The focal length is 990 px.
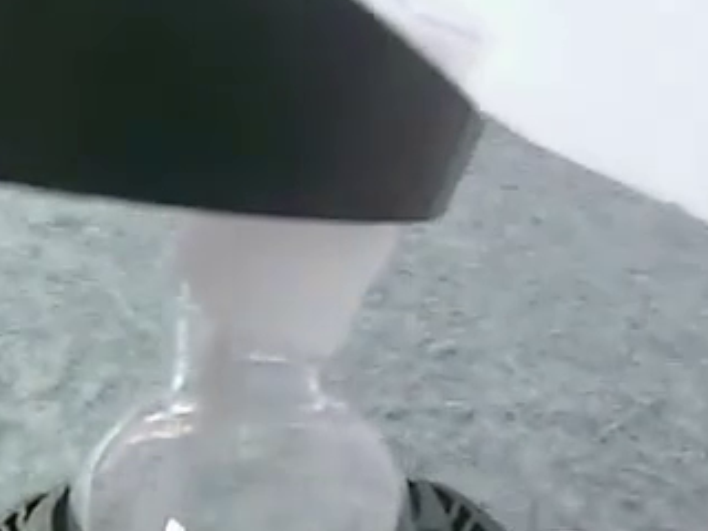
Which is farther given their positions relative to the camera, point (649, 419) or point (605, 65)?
point (605, 65)

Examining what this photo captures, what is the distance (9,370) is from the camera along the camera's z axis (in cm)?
31.2

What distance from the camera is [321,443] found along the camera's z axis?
0.118 metres

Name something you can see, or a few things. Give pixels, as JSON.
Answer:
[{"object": "clear bottle", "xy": [224, 518]}]

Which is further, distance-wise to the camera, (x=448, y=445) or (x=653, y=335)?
(x=653, y=335)

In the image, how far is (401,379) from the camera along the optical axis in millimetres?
342

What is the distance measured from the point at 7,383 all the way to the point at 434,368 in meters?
0.144

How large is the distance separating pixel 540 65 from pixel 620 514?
279mm

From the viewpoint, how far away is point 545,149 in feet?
1.727

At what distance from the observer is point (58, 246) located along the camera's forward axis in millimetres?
377

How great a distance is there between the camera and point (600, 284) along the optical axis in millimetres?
419

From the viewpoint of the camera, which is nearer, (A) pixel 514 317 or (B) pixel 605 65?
(A) pixel 514 317

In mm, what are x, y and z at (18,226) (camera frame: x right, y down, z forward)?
(-131, -15, 385)

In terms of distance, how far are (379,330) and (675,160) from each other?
20.3 centimetres

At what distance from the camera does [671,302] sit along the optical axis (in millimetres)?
416

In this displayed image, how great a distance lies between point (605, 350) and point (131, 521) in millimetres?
291

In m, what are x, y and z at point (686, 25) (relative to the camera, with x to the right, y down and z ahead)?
(0.149, -0.108, 0.466)

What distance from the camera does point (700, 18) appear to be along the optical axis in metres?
0.462
